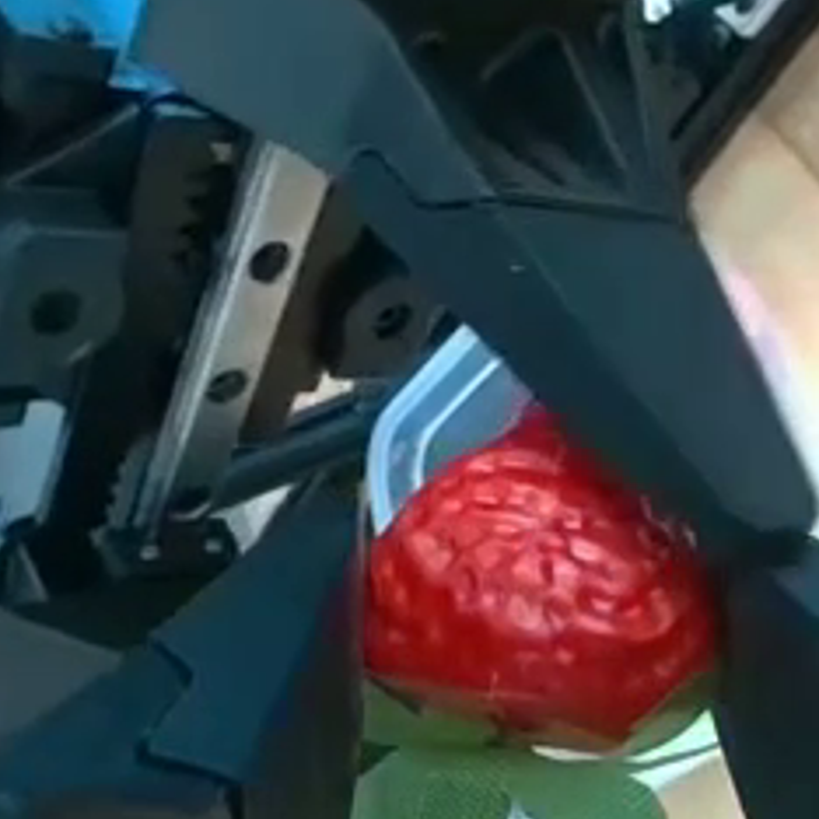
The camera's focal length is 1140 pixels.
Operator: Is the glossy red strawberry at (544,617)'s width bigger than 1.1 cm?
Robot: yes
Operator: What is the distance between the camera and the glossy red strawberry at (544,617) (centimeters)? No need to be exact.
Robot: roughly 9 cm
